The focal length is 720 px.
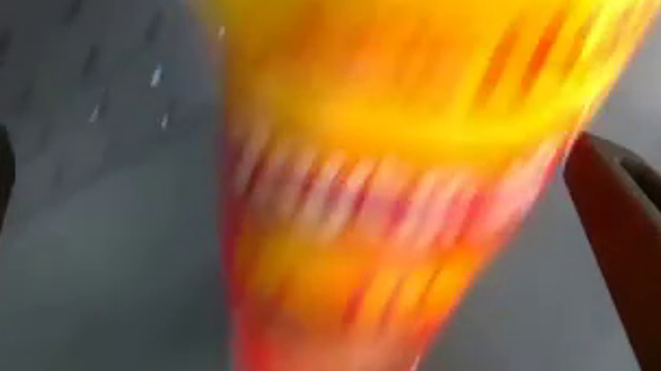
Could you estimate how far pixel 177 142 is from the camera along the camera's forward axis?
304 mm

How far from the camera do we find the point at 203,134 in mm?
307

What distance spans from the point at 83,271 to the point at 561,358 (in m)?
0.178

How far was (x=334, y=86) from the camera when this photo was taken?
82mm

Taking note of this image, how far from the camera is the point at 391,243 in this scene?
0.112 m

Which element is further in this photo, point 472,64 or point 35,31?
point 35,31

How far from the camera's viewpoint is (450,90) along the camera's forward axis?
8.1cm

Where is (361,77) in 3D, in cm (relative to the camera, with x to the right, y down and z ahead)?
(0.3, -1.2, 8.0)

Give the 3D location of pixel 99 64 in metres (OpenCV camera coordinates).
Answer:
(-0.087, -0.046, 0.261)

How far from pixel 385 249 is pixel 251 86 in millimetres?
38

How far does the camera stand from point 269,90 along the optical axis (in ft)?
0.290

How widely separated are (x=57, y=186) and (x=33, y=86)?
0.050 metres

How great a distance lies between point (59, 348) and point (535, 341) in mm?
172

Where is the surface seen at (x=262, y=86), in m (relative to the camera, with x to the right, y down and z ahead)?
(-0.008, -0.012, 0.088)

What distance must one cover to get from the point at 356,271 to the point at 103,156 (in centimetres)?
19.6

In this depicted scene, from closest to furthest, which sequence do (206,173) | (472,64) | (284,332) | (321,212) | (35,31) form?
(472,64)
(321,212)
(284,332)
(35,31)
(206,173)

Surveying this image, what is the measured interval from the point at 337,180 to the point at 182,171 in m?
0.209

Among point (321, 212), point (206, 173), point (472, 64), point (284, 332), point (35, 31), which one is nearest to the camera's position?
point (472, 64)

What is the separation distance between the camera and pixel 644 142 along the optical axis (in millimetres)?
310

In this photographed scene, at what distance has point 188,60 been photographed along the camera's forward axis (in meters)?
0.288

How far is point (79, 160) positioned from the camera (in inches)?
11.17

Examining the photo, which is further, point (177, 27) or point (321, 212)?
point (177, 27)

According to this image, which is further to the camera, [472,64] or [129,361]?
[129,361]
